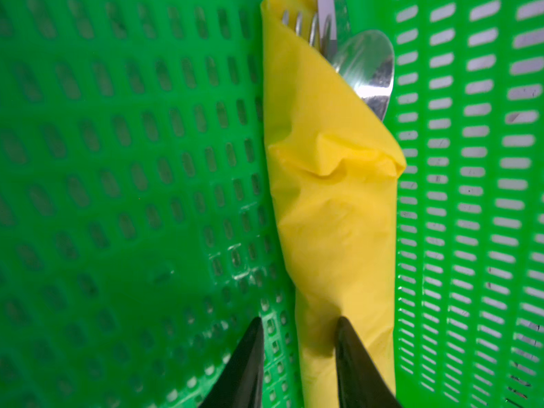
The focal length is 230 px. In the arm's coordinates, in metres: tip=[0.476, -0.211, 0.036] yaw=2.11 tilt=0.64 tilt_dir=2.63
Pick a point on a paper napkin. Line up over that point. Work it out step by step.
Paper napkin: at (334, 210)
Where the gripper would land: (298, 331)
Offset right in the image ≈ 0.012 m
Offset up in the image ≈ 0.048 m
Image right, in the arm's axes = (cos(yaw), sin(yaw)) = (cos(2.11), sin(2.11)) = (-0.513, 0.858)
Image up, in the arm's axes = (-sin(yaw), cos(yaw)) = (-0.858, -0.513)
Move = offset right · image right + offset up · image up = 0.012 · (-0.513, 0.858) + 0.048 · (-0.858, -0.513) = (-0.047, -0.014) m
New position = tip + move = (0.476, -0.211) + (-0.047, -0.014) = (0.429, -0.225) m
Distance to move = √((-0.047)² + (-0.014)²) = 0.049 m
Lined up already (within 0.02 m)? 0.049 ≥ 0.02, so no
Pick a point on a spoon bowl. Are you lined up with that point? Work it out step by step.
Spoon bowl: at (369, 67)
Where the gripper would land: (298, 331)
Offset right in the image ≈ 0.042 m
Offset up in the image ≈ 0.104 m
Image right, in the arm's axes = (cos(yaw), sin(yaw)) = (cos(2.11), sin(2.11)) = (-0.513, 0.858)
Image up, in the arm's axes = (-sin(yaw), cos(yaw)) = (-0.858, -0.513)
Move = offset right · image right + offset up · image up = 0.042 · (-0.513, 0.858) + 0.104 · (-0.858, -0.513) = (-0.111, -0.017) m
New position = tip + move = (0.476, -0.211) + (-0.111, -0.017) = (0.365, -0.228) m
Distance to move = √((-0.111)² + (-0.017)²) = 0.112 m
Lined up (within 0.02 m)? 0.112 ≥ 0.02, so no
